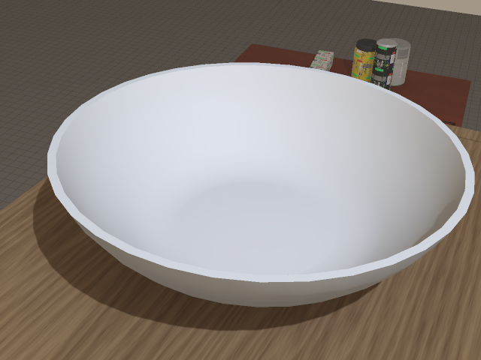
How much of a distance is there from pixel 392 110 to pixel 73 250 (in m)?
0.141

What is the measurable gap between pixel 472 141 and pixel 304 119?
0.304 ft

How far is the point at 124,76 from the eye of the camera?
318.2cm

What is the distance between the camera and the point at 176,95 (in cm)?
30.5

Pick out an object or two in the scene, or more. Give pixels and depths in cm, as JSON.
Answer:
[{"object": "bowl", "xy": [260, 181], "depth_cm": 29.9}]

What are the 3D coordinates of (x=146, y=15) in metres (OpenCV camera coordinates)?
(-0.524, -0.917, 3.872)

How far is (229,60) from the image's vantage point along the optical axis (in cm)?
337.8

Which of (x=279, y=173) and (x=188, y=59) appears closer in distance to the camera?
(x=279, y=173)

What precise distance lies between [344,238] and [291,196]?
0.034m

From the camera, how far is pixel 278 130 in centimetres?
31.2

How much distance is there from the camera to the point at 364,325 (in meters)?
0.233

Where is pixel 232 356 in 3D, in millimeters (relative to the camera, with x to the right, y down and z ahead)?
(-2, 56, 219)

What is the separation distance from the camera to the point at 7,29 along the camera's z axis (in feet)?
11.873

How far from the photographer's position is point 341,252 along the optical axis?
25.9 cm

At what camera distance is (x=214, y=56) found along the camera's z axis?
3.410 meters

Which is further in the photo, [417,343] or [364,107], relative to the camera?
[364,107]
